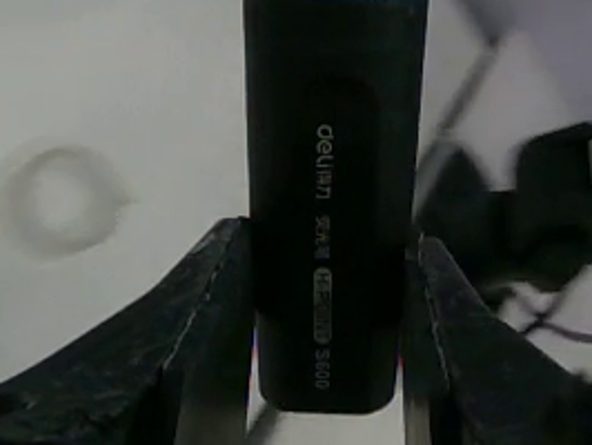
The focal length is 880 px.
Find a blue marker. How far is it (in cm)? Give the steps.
Location: (337, 10)
Opposite edges: (248, 102), (419, 102)
Apparent span = 419 - 248 = 171 px
Actual span ~ 2.6 cm
Distance = focal length * actual span / apparent span = 880 * 2.6 / 171 = 13.4 cm
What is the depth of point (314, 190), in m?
0.137
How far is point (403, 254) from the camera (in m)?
0.130
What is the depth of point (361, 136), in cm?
13.4
